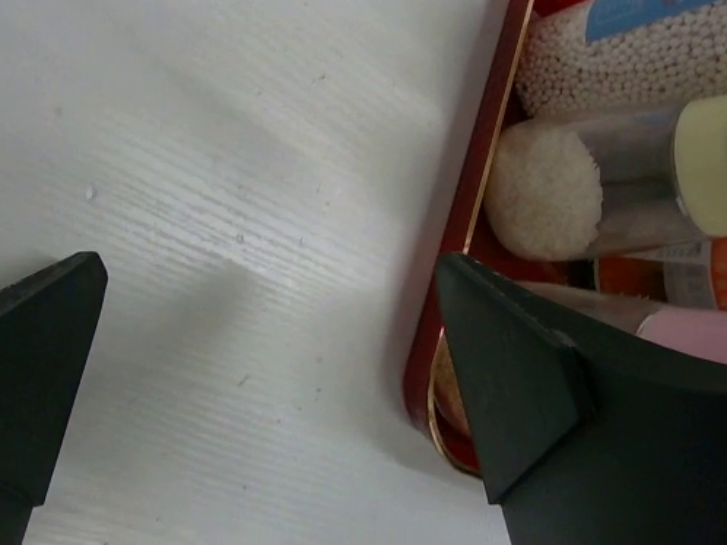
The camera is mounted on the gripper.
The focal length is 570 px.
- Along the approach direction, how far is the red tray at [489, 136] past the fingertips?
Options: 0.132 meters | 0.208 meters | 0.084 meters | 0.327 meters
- 0.084 meters
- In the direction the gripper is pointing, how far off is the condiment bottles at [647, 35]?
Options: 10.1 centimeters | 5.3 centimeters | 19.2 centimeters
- 10.1 centimeters
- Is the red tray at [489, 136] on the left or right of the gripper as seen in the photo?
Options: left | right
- right
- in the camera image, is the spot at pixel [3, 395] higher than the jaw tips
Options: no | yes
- no
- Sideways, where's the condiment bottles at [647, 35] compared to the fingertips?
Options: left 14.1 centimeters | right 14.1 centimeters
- right 14.1 centimeters
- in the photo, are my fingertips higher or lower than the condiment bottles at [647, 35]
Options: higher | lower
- lower
